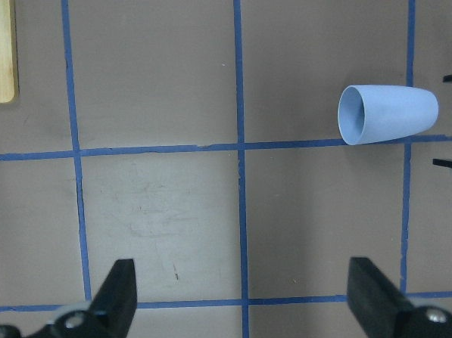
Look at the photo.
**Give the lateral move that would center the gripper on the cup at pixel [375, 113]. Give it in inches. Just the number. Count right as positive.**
6.9

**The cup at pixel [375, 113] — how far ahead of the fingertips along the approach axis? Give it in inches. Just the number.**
11.5

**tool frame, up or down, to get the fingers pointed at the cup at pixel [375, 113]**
up

